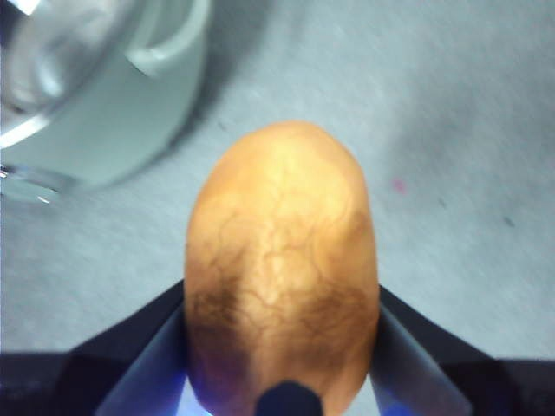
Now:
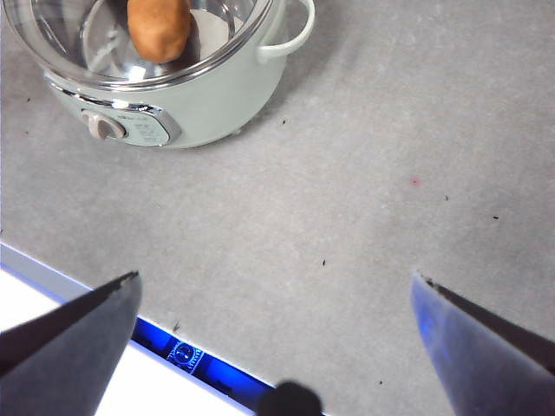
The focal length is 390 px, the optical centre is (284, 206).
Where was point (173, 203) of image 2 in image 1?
[101, 252]
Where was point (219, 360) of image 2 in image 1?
out of view
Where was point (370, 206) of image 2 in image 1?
hidden
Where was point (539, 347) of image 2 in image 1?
on the gripper
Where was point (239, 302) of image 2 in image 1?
hidden
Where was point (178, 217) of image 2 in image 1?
[109, 270]
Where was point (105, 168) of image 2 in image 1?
[14, 220]
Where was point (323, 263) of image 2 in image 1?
hidden
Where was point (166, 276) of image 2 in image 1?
hidden
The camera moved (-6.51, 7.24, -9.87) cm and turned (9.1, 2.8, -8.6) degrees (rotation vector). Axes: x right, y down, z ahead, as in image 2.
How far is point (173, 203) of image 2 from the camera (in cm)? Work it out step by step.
In image 1: (101, 252)
Lens distortion: small
Without the rotation = (101, 252) rotated by (-9.1, -2.8, 8.6) degrees = (62, 287)
Parallax in x = 62 - 173 = -111 px
Pixels from centre = 62 - 284 = -222 px
Depth = (focal length * move right - pixels from centre * move ahead) / parallax = (390 * (-6.51) - (-222) * (-9.87)) / (-111) = (-2538.9 - 2191.14) / (-111) = -4730.04 / (-111) = 42.6 cm
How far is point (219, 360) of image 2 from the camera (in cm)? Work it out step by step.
In image 1: out of view, so can't triangulate
Estimated depth: about 38.8 cm
